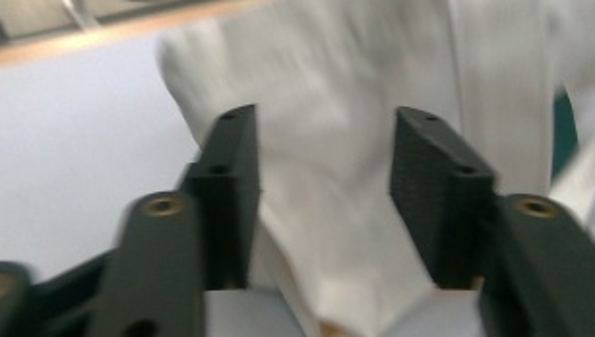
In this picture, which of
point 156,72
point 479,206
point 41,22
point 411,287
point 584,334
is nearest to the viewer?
point 584,334

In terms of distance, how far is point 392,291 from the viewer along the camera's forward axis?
0.229m

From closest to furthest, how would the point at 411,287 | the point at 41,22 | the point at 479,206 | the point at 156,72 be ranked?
the point at 479,206, the point at 411,287, the point at 156,72, the point at 41,22

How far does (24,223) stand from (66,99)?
12.0 cm

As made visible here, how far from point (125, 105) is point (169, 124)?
0.043 m

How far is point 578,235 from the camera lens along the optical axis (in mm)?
68

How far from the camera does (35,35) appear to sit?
1487mm

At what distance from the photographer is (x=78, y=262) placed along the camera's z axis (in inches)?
9.18

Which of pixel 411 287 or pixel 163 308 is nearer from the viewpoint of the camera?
pixel 163 308

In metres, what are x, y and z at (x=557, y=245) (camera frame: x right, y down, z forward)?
(0.041, 0.012, 0.066)

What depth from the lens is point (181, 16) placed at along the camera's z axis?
1.490ft

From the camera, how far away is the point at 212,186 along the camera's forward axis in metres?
0.081

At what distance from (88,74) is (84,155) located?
0.331ft

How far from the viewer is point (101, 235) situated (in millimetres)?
246

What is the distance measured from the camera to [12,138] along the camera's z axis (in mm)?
291

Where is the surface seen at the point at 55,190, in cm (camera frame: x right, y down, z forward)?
(-15.3, 1.4, 26.5)

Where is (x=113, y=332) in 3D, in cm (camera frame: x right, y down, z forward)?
(-2.3, 2.0, 5.2)

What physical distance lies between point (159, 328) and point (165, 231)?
20mm

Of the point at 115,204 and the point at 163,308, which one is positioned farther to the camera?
the point at 115,204

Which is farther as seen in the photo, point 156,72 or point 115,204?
point 156,72

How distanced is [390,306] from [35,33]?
1.705 meters

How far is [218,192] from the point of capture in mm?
82

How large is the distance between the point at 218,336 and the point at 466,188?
17.4 centimetres
